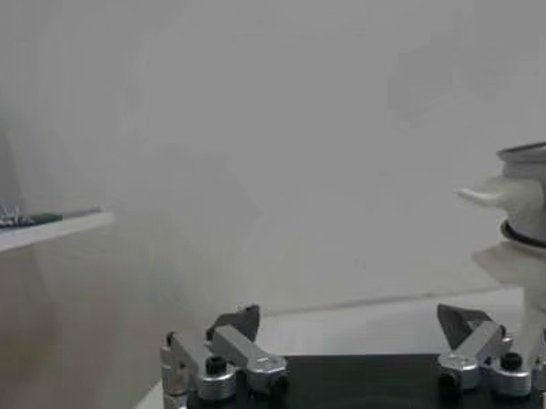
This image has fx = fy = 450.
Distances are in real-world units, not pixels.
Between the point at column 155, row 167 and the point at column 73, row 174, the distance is 0.145 meters.
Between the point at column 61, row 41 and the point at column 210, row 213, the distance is 0.364 meters.
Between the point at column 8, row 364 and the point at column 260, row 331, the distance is 0.515 meters.
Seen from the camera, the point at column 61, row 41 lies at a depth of 0.758 meters.
